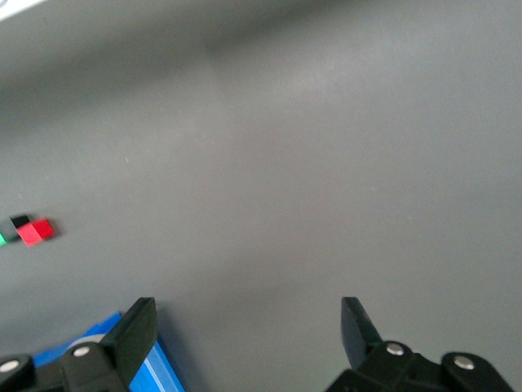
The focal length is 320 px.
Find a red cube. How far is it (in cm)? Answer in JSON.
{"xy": [38, 230], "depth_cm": 60.1}
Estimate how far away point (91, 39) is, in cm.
55.3
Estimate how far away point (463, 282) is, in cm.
57.4
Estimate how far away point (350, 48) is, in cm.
52.5
